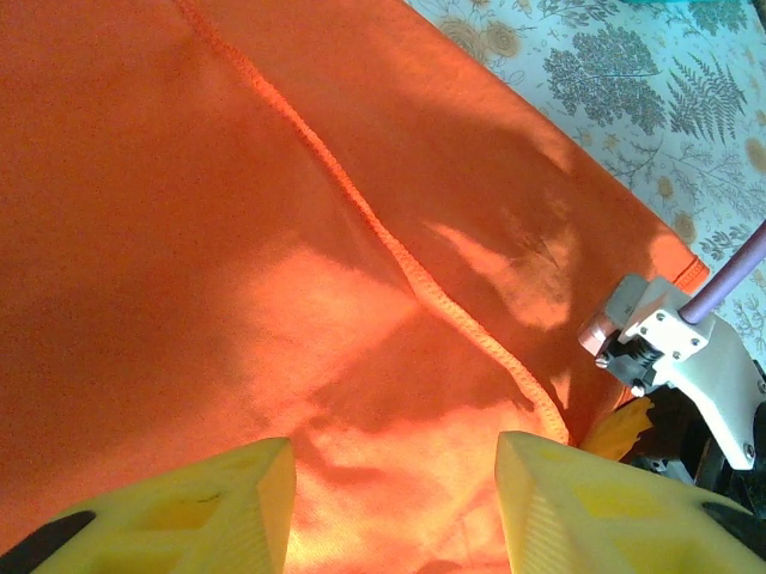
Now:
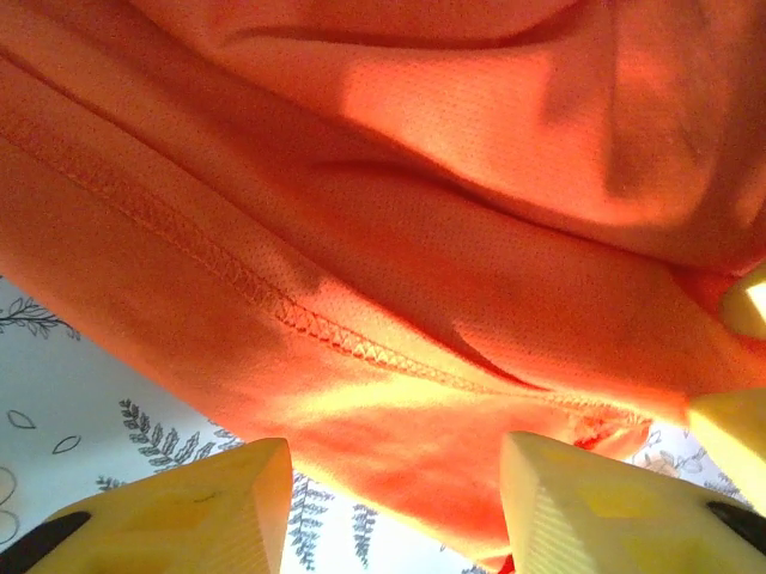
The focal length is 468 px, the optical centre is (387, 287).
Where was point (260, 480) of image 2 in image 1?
on the gripper
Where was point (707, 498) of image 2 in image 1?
on the gripper
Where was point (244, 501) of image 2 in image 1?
on the gripper
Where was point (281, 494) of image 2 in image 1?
on the gripper
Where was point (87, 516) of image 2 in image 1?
on the gripper
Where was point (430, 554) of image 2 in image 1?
out of view
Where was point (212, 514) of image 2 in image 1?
on the gripper
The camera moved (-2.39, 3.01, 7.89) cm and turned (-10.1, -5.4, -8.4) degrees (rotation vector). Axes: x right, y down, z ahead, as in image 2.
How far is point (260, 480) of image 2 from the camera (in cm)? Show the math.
Match in image 1: it moves with the camera, so can't triangulate
Estimated depth ≈ 7.5 cm
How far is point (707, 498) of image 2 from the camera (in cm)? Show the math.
Match in image 1: it moves with the camera, so can't triangulate
Estimated depth ≈ 6.4 cm
